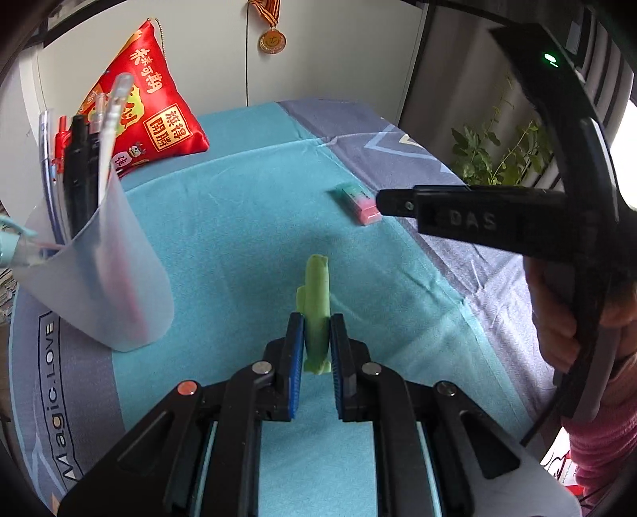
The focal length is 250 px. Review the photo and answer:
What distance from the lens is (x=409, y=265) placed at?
18.0 centimetres

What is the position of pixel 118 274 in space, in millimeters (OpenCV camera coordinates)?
(-92, 7, 83)

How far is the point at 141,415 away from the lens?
9.3 cm

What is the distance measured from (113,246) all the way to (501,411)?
0.813 ft

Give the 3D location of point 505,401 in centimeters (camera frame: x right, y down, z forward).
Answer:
(13.6, 10.4, 11.6)

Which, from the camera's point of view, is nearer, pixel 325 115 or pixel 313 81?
pixel 325 115

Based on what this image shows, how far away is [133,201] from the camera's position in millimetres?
190

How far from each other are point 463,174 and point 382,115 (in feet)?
1.432

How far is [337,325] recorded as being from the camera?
0.363 feet

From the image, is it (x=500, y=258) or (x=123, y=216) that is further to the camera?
(x=500, y=258)

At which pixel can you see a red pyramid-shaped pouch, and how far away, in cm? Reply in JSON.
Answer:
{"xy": [147, 115], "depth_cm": 17.4}

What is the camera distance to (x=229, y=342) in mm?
132

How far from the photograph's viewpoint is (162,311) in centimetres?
12.3

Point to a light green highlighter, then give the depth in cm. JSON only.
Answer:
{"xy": [317, 296], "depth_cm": 13.2}

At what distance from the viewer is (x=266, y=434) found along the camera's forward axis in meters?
0.103

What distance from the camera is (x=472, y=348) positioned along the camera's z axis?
0.141 metres

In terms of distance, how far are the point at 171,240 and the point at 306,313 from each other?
0.128 meters

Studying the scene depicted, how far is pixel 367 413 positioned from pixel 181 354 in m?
0.114

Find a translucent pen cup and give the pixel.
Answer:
[100, 278]

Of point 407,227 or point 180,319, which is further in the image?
point 407,227
